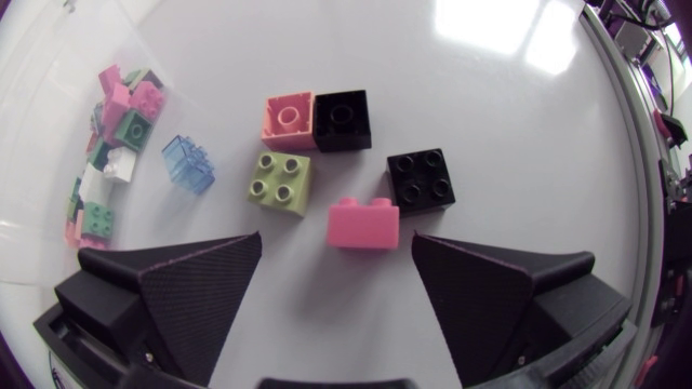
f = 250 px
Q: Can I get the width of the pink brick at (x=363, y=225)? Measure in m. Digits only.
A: 0.019
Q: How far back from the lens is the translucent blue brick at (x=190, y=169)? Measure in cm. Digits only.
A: 14.1
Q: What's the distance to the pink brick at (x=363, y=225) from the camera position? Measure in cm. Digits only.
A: 10.7
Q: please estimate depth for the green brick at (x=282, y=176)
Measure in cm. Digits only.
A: 13.5
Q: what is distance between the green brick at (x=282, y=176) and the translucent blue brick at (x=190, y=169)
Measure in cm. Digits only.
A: 6.6
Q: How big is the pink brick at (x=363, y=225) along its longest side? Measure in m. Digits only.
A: 0.032
